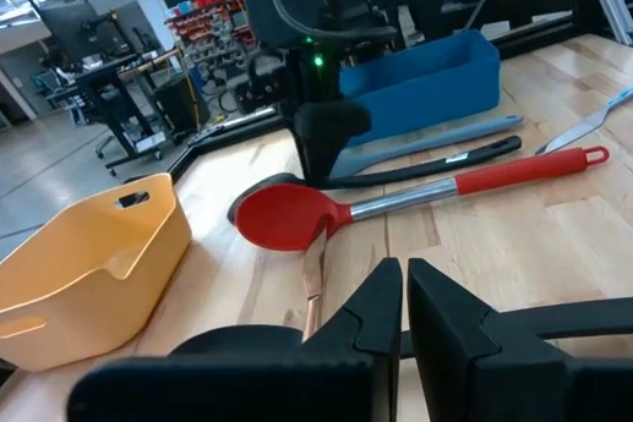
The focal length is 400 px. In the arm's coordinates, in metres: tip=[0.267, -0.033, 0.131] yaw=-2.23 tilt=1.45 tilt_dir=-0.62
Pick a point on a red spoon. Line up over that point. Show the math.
Red spoon: pixel (280, 212)
Going straight down, the gripper lands: below the image
Error right in the image ≈ -0.123 m
Error up in the image ≈ 0.247 m
Image right, in the arm's axes = (cos(yaw), sin(yaw)) = (cos(-2.23), sin(-2.23)) = (-0.612, -0.790)
Image up, in the arm's axes = (-sin(yaw), cos(yaw)) = (0.790, -0.612)
Move = error right × image right + error up × image up = -0.123 × (-0.612, -0.790) + 0.247 × (0.790, -0.612) = (0.270, -0.054) m
New position = tip + move = (0.267, -0.033) + (0.270, -0.054) = (0.537, -0.087) m
Distance to move = √(0.270² + (-0.054)²) = 0.275 m
Lined up before the move (within 0.02 m)? 0.275 ≥ 0.02, so no
